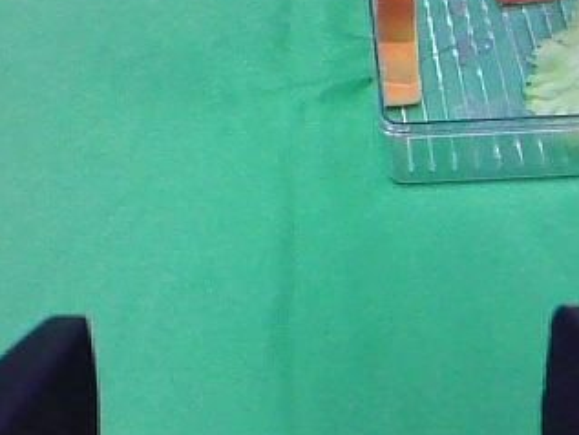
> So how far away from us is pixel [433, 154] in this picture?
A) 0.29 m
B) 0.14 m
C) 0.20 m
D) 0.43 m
D
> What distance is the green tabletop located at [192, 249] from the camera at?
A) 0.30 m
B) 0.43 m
B
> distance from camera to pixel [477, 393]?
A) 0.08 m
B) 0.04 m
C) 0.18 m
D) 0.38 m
D
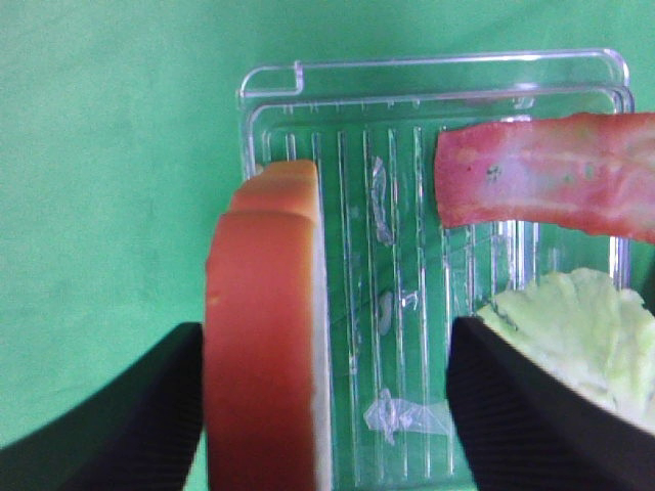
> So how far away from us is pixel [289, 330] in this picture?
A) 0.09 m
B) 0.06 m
A
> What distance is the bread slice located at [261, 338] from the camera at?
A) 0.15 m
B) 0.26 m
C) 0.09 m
C
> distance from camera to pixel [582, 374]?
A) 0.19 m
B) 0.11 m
A
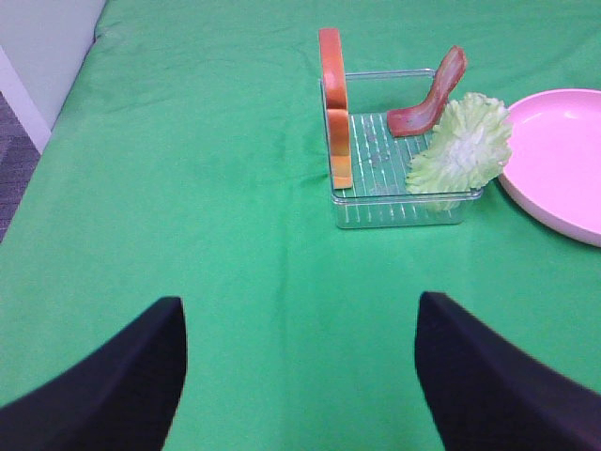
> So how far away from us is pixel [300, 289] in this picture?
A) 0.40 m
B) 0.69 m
A
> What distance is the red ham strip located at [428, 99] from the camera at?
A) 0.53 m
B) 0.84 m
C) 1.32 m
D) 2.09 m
A
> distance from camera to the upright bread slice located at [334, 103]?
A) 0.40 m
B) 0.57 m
A
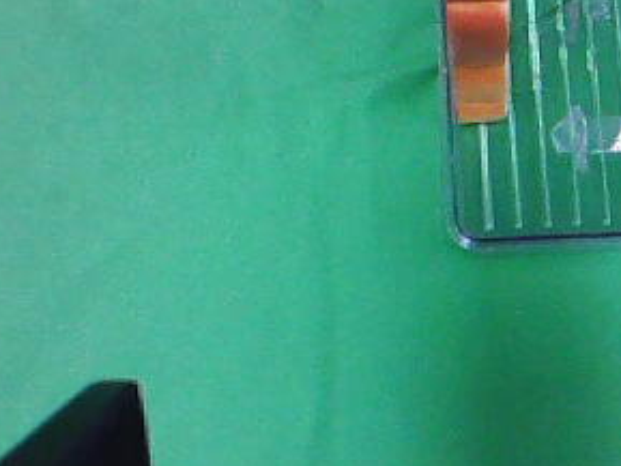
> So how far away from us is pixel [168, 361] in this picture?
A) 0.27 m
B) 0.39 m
B
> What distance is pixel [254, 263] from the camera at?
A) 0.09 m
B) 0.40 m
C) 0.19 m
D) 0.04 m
B
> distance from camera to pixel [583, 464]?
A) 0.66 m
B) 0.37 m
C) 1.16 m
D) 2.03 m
B
